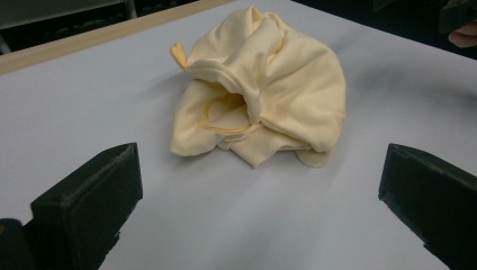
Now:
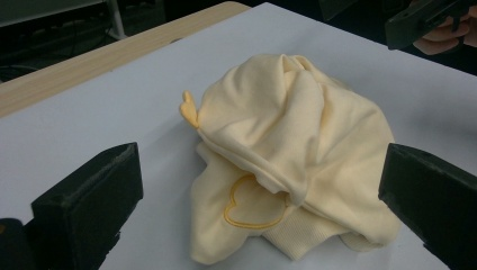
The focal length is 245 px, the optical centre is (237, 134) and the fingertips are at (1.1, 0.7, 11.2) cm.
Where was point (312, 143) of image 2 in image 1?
[261, 57]
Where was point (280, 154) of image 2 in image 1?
[235, 62]
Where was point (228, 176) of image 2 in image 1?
[203, 94]
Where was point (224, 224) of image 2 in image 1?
[197, 129]
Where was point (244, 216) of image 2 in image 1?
[213, 125]
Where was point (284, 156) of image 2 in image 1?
[237, 63]
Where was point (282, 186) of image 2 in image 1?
[236, 85]
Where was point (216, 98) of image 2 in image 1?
[201, 46]
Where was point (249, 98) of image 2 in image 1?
[225, 42]
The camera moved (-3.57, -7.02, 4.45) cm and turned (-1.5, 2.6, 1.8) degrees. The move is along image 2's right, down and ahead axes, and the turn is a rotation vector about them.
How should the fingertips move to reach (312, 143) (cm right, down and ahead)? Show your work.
In image 1: (261, 57)
Lens distortion: small
Corrected for the turn = (261, 57) rotated by (1.5, -2.6, -1.8) degrees = (247, 50)
Parallax in y = 50 - 143 = -93 px
Pixels from centre = 50 - 134 = -84 px
Depth = (focal length · move down - pixels from centre · move ahead) / parallax = (245 · (-7.02) - (-84) · 4.45) / (-93) = (-1719.9 - (-373.8)) / (-93) = -1346.1 / (-93) = 14.5 cm
Right of the camera = (x - centre x) · depth / focal length = (312 - 237) · 14.5 / 245 = 4.4 cm
Down from the camera = (y - centre y) · depth / focal length = (143 - 134) · 14.5 / 245 = 0.5 cm
Offset = (right, down, depth) - fingertips = (4.4, 0.5, 14.5) - (1.1, 0.7, 11.2) = (3.3, -0.2, 3.3) cm
If I closed now, would that point be between the fingertips? no
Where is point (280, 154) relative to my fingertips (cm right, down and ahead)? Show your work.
In image 1: (235, 62)
Lens distortion: small
Corrected for the turn = (235, 62) rotated by (1.5, -2.6, -1.8) degrees = (221, 55)
Parallax in y = 55 - 154 = -99 px
Pixels from centre = 55 - 134 = -79 px
Depth = (focal length · move down - pixels from centre · move ahead) / parallax = (245 · (-7.02) - (-79) · 4.45) / (-99) = (-1719.9 - (-351.55)) / (-99) = -1368.35 / (-99) = 13.8 cm
Right of the camera = (x - centre x) · depth / focal length = (280 - 237) · 13.8 / 245 = 2.4 cm
Down from the camera = (y - centre y) · depth / focal length = (154 - 134) · 13.8 / 245 = 1.1 cm
Offset = (right, down, depth) - fingertips = (2.4, 1.1, 13.8) - (1.1, 0.7, 11.2) = (1.3, 0.4, 2.6) cm
If I closed now, would that point be between the fingertips? no
